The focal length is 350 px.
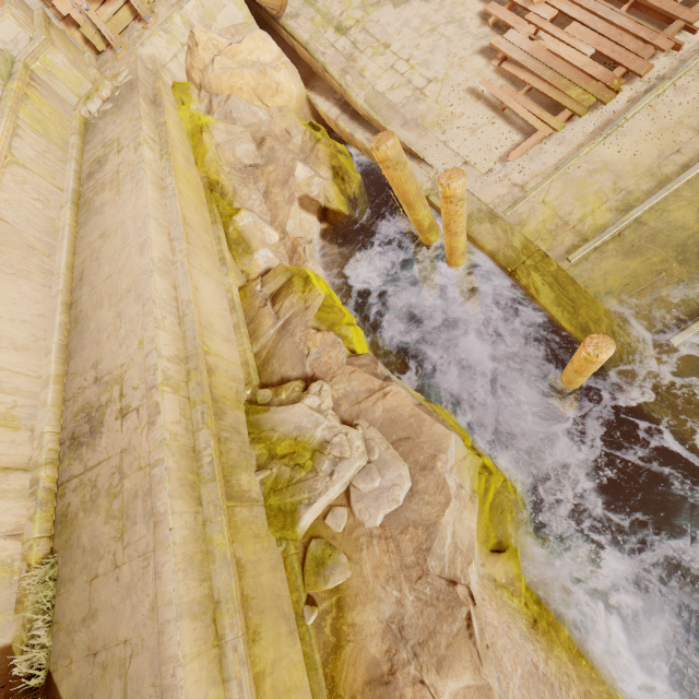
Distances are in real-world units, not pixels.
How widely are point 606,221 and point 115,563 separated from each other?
7416 mm

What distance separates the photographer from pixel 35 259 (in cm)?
526

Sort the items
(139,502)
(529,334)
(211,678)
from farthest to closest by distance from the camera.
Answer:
(529,334)
(139,502)
(211,678)

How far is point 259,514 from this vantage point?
13.1 feet

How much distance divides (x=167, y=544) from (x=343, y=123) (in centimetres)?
860

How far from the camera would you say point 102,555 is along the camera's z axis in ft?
10.9

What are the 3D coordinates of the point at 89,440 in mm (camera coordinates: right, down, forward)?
(-2965, 1038, 3979)

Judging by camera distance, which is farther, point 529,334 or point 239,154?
point 239,154

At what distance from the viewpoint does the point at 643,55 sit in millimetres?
5641

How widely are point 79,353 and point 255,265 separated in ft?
11.2

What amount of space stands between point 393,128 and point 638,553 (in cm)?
813

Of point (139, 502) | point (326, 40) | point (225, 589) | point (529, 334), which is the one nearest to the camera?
point (225, 589)

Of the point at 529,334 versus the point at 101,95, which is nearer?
the point at 529,334

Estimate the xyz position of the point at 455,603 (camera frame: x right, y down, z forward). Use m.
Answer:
(1.02, 2.42, 3.33)

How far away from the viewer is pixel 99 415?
13.3 feet

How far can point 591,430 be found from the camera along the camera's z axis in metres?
5.28

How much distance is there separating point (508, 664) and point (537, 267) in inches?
193

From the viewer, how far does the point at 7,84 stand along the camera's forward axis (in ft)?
21.9

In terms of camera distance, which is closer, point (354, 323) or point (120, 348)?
point (120, 348)

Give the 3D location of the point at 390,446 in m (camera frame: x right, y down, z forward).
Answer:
(0.49, 1.16, 4.21)

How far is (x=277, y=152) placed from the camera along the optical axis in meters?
7.63

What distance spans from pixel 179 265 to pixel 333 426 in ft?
10.9

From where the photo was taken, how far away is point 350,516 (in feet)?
13.1
